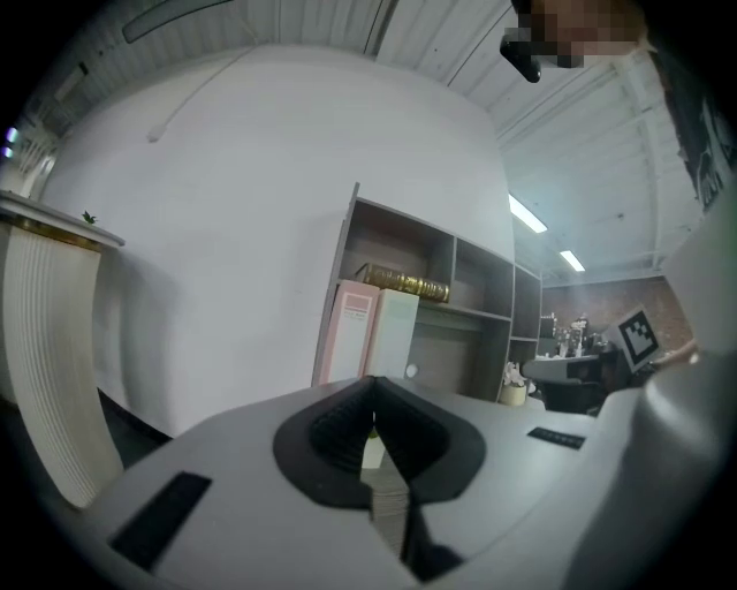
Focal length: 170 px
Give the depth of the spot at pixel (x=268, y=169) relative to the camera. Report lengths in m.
0.470
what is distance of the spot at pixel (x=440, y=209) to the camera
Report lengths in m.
0.642
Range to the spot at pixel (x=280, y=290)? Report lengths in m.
0.471
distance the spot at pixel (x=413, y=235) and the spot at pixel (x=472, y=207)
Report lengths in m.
0.445
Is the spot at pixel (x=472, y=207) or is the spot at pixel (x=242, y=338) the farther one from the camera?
spot at pixel (x=472, y=207)
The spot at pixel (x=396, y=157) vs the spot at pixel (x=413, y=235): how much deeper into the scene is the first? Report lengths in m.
0.084
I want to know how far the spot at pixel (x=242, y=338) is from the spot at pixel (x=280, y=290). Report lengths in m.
0.182
